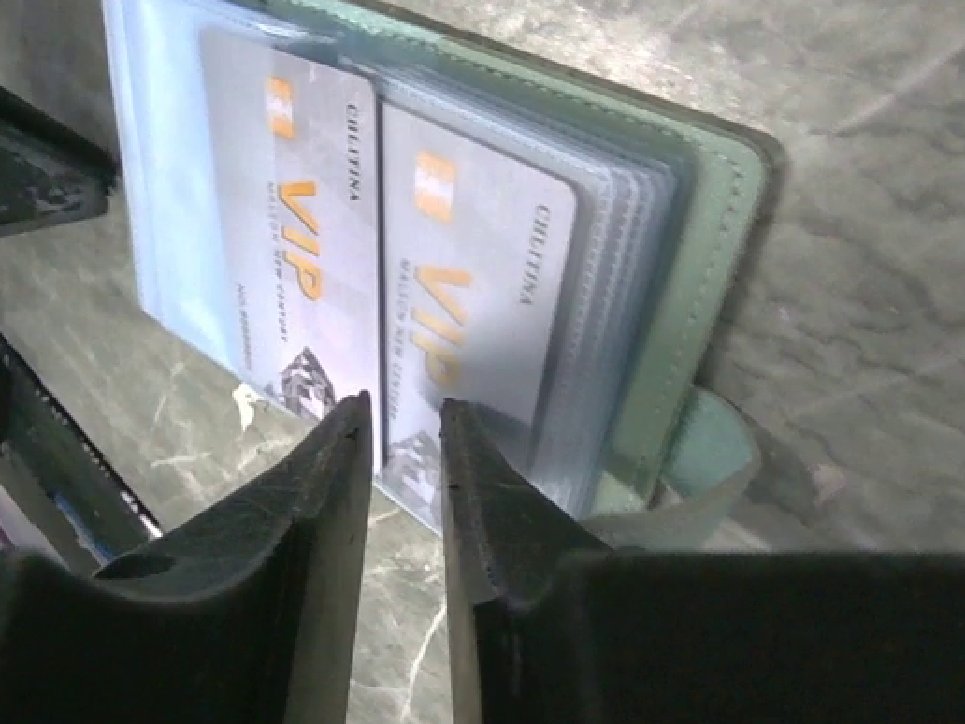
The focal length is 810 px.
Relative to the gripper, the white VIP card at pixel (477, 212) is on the right.
